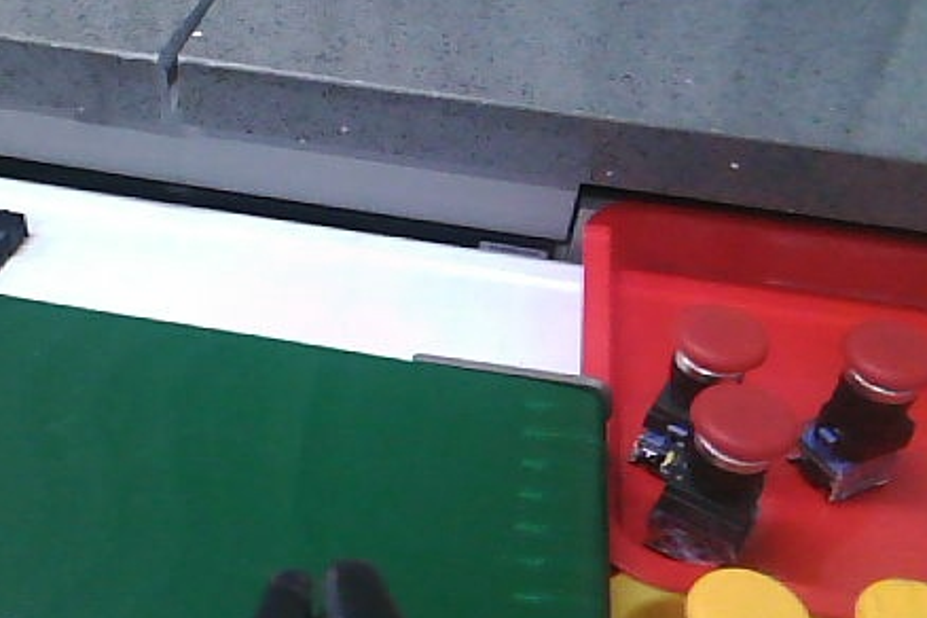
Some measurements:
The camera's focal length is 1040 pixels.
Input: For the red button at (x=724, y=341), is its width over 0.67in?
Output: yes
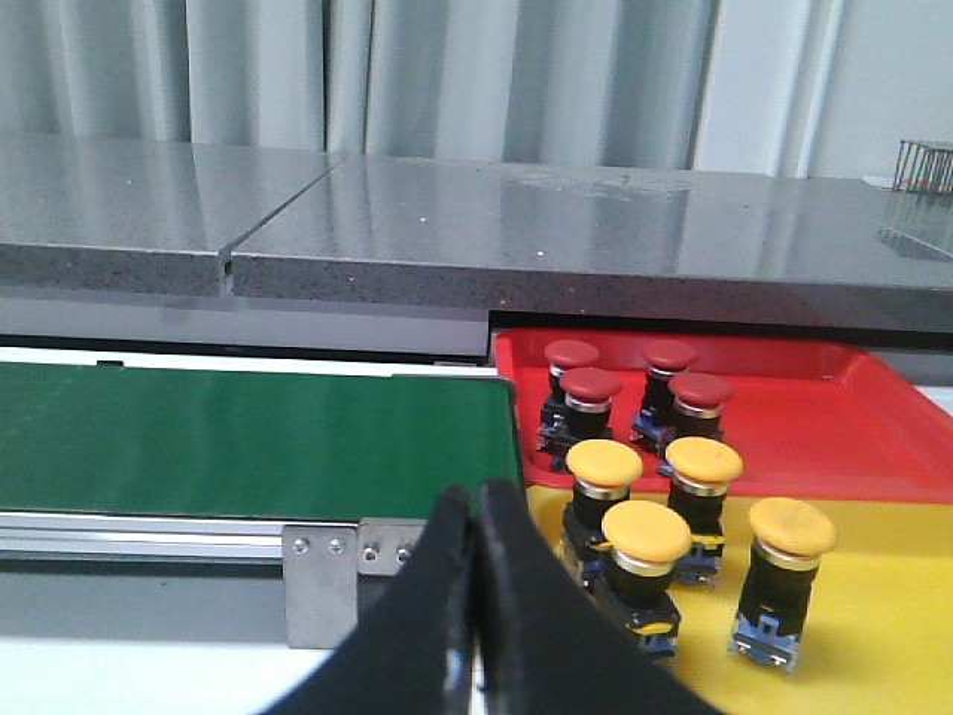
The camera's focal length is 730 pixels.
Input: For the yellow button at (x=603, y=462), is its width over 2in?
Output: no
